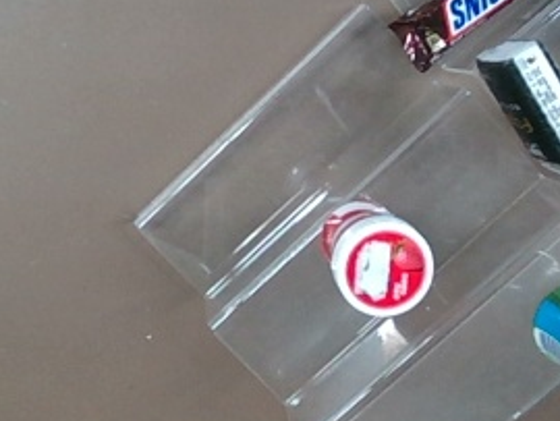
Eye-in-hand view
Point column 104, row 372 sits 0.631 m from the camera.
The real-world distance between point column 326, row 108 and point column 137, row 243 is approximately 0.173 m.
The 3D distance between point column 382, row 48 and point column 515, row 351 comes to 0.230 m.
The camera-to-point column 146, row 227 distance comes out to 0.608 m.
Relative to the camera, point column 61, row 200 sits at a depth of 0.607 m.
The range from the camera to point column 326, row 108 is 0.608 m.
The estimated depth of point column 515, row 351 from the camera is 0.536 m.
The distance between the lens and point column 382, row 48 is 0.604 m.
